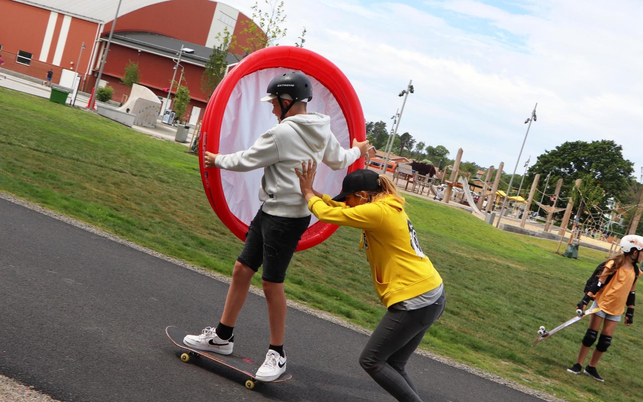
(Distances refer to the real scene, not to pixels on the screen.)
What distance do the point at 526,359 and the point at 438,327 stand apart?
1250mm

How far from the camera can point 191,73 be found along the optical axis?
188 ft

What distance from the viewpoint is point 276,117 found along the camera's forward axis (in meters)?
5.93

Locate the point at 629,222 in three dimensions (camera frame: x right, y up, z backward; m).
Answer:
(20.86, -1.49, -37.72)

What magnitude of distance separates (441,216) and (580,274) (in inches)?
362

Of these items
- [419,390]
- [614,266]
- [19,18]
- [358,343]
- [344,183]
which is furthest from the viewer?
[19,18]

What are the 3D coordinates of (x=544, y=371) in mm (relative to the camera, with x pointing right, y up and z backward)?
(2823, -2158, -7043)

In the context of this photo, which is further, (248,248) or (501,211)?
(501,211)

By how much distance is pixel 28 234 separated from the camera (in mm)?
6633

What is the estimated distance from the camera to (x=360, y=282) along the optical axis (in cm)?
994

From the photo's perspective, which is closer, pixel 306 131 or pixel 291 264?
pixel 306 131

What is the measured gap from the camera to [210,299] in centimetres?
617

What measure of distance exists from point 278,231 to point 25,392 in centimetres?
188

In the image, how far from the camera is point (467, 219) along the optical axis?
29.9 metres

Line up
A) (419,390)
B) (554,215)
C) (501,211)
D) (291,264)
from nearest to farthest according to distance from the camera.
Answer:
(419,390)
(291,264)
(501,211)
(554,215)

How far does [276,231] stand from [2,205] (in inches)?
214

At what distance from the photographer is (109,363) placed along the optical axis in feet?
12.8

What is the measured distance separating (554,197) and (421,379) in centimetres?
3627

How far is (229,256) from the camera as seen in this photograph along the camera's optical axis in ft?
29.0

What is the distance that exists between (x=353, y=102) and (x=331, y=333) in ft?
8.39

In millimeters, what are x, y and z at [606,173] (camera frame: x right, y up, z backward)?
(38645, 3703, -75562)

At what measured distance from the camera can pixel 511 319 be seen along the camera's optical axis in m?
9.97

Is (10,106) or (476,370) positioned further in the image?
(10,106)
